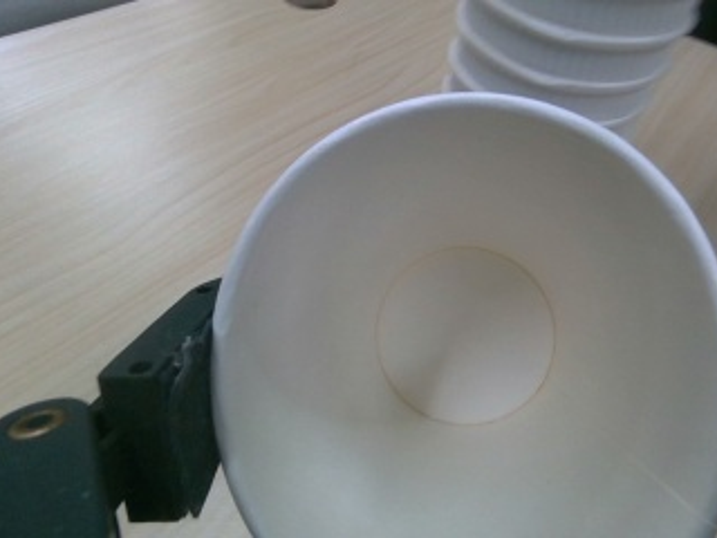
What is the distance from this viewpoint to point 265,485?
7.8 centimetres

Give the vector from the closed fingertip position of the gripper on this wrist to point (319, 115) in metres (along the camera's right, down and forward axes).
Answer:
(-0.044, -0.112, 0.220)

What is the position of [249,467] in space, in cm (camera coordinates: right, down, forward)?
(-1.7, 3.1, 7.8)

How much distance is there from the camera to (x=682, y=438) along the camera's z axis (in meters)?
0.07

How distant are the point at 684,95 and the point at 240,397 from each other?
1.457 ft

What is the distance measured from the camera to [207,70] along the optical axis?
359 mm

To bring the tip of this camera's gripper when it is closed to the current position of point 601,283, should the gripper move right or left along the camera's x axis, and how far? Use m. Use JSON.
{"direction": "right", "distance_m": 0.026}

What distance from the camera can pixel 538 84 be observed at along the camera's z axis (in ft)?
0.52

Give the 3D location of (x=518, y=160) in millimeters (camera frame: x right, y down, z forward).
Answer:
(27, -18, 80)

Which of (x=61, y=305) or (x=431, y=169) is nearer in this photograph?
(x=431, y=169)

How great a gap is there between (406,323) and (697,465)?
0.06 meters

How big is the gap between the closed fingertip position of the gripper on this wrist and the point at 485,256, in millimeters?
17

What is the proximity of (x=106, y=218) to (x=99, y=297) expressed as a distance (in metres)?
0.05

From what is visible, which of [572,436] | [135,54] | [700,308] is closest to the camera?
[700,308]

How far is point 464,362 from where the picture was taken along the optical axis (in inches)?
4.29

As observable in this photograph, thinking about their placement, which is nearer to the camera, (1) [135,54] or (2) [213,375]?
(2) [213,375]

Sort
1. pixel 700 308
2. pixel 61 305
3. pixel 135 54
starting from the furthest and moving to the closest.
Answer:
pixel 135 54 → pixel 61 305 → pixel 700 308

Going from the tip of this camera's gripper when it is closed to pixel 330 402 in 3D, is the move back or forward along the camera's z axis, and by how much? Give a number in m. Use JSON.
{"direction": "back", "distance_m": 0.017}

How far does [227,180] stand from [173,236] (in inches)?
1.92

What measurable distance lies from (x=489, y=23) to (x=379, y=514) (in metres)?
0.16

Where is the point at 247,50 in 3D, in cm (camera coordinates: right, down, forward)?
(-8.5, -16.8, 38.0)

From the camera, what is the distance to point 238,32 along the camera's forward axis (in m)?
0.40

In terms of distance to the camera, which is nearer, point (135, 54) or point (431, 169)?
point (431, 169)

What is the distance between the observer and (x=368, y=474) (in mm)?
91

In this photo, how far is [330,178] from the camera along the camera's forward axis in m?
0.08

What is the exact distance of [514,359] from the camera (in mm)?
107

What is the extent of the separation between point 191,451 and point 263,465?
0.01 meters
